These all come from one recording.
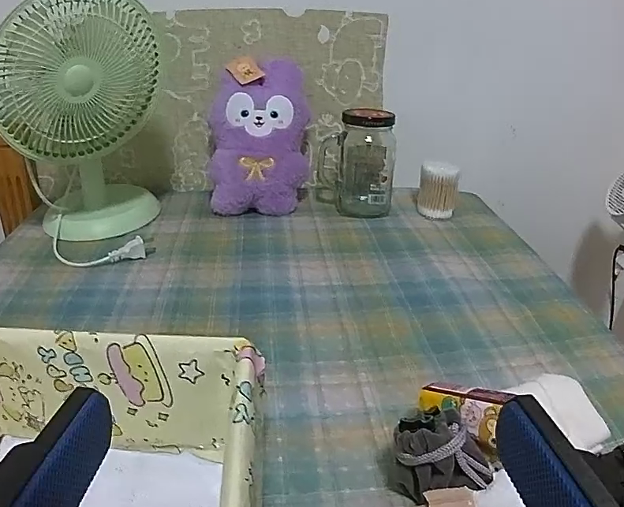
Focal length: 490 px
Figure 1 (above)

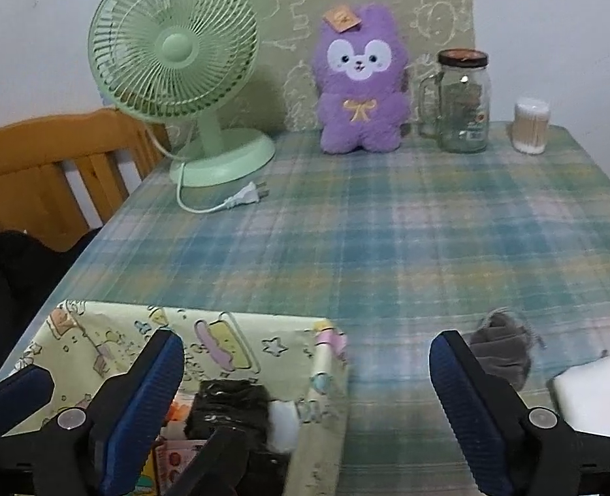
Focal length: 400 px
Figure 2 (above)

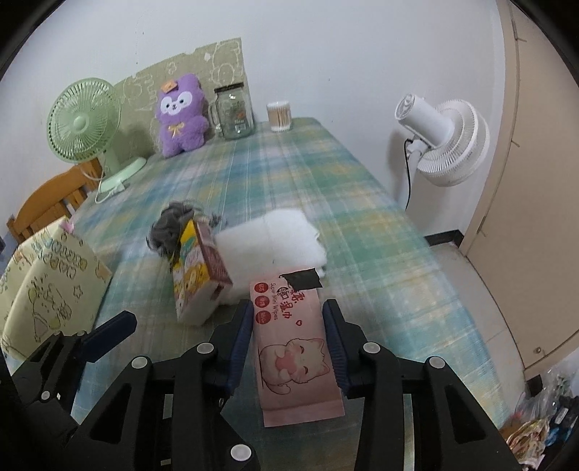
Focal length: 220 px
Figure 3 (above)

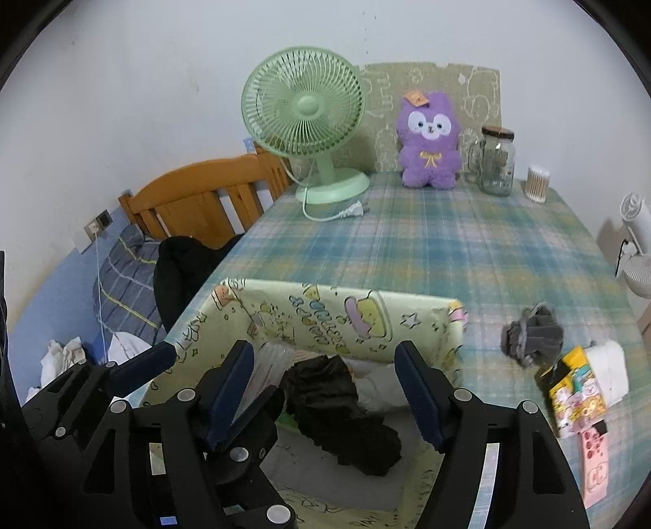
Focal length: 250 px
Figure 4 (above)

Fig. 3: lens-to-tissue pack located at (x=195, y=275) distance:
14.1 cm
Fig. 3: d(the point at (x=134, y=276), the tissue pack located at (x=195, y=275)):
12.8 cm
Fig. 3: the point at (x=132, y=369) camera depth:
5.8 cm
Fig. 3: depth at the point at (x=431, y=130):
42.9 cm
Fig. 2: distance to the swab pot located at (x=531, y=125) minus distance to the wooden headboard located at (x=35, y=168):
-27.7 cm
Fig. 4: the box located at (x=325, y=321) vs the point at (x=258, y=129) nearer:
The box located at (x=325, y=321)
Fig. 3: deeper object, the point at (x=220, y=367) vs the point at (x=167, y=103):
The point at (x=167, y=103)
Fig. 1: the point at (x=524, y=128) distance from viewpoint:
75.1 cm
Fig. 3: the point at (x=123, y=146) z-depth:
51.4 cm
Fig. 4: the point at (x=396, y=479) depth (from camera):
14.0 cm
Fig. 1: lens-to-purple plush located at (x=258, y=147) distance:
62.7 cm
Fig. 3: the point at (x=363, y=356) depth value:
7.2 cm
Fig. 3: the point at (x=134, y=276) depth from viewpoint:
20.7 cm
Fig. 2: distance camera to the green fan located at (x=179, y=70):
42.2 cm
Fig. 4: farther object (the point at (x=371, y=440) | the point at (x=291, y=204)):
The point at (x=291, y=204)
